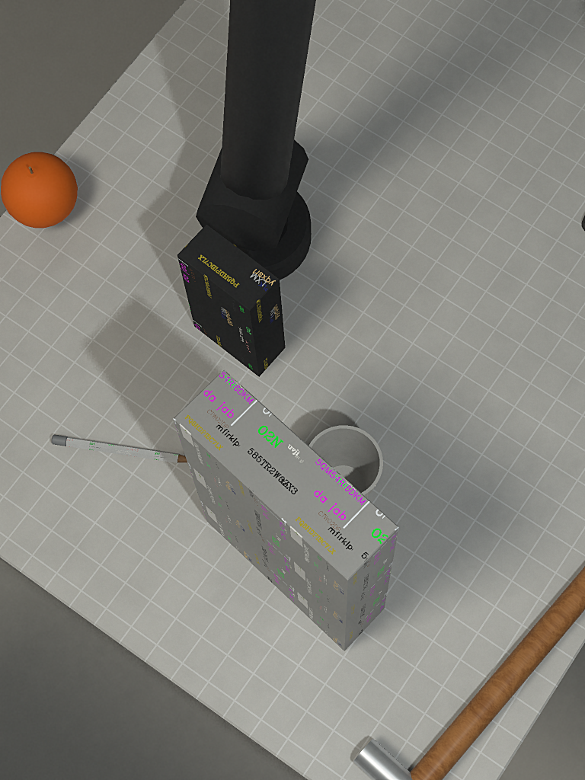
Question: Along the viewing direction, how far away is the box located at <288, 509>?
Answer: Approximately 0.99m

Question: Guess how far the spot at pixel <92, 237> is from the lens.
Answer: Approximately 1.40m

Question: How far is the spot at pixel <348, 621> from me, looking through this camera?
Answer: Approximately 1.12m

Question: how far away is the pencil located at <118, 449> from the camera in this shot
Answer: Approximately 1.31m

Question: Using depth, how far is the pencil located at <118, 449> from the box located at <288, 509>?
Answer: Approximately 0.36m

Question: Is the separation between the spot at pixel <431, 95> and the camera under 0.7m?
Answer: No

